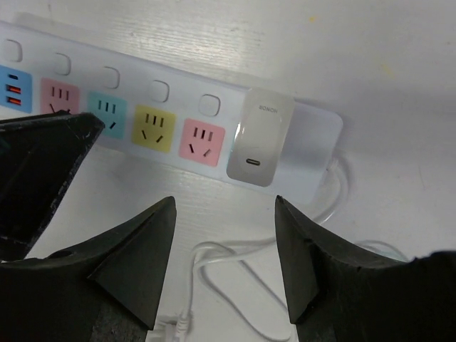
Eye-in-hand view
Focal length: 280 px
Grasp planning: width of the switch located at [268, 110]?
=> approximately 2.8 centimetres
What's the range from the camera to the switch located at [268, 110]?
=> approximately 15.9 centimetres
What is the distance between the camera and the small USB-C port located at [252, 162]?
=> approximately 16.8 centimetres
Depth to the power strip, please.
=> approximately 22.2 centimetres
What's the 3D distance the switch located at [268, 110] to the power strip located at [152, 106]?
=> approximately 10.6 centimetres
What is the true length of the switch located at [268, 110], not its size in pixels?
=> approximately 5.5 centimetres
